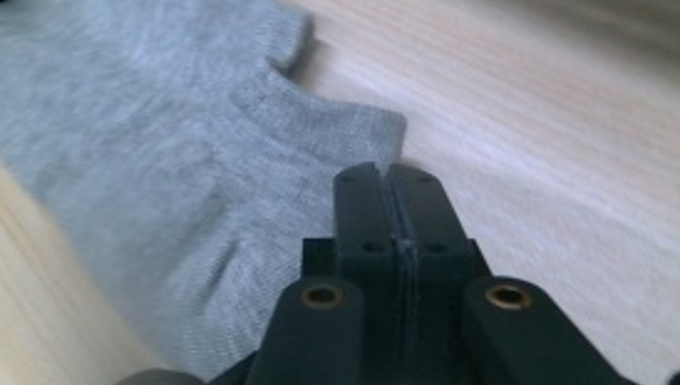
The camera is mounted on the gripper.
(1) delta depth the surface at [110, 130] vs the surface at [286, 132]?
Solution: 2.1 cm, approximately.
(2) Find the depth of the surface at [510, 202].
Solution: I'd estimate 11.2 cm.
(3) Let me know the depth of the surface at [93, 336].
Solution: Looks like 12.9 cm.
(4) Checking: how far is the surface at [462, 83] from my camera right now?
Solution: Looks like 12.3 cm.
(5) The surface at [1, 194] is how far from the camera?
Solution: About 15.0 cm from the camera.
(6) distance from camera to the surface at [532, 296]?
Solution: Maybe 6.9 cm.
